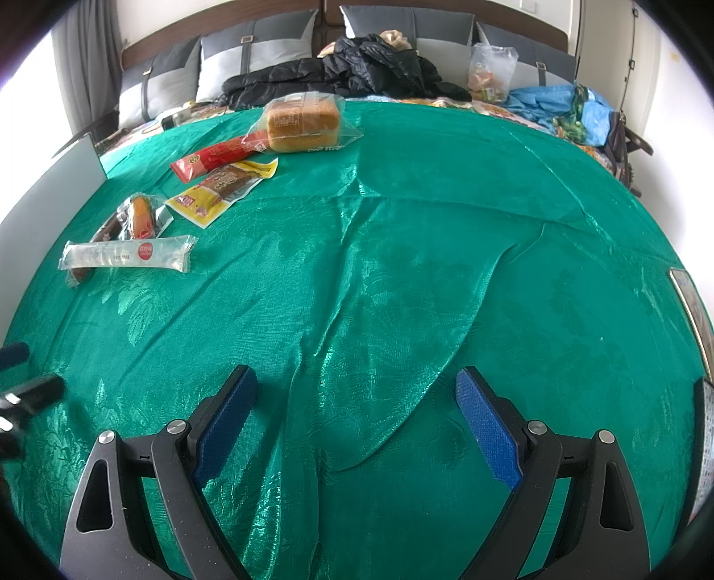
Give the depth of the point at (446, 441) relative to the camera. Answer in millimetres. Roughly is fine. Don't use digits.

Ninety-nine millimetres

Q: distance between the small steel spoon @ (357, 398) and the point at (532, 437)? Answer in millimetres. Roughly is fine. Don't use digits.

Can't see any small steel spoon

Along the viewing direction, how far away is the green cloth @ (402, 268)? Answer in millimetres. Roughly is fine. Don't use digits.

One hundred fifty-seven millimetres

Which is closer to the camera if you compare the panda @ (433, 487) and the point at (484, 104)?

Panda not visible

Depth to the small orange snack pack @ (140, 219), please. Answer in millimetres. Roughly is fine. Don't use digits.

One hundred eighty millimetres

